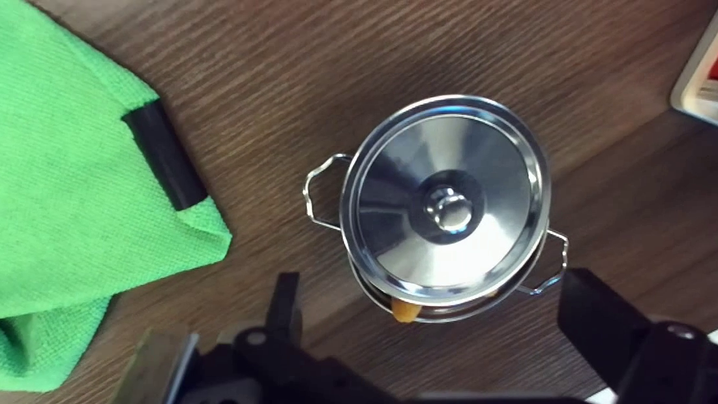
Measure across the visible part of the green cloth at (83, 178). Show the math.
True span ≈ 15.6 cm
Edge pixels: (83, 41), (83, 355)
Apparent span = 355 - 41 = 314 px
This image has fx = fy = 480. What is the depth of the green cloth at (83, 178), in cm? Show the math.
Distance from the camera = focal length × true span / apparent span = 480 × 15.6 / 314 = 23.8 cm
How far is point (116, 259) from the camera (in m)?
0.23
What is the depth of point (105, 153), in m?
0.22
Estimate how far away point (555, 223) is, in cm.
26.8
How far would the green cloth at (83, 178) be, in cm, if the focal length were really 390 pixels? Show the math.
Distance from the camera = focal length × true span / apparent span = 390 × 15.6 / 314 = 19.4 cm
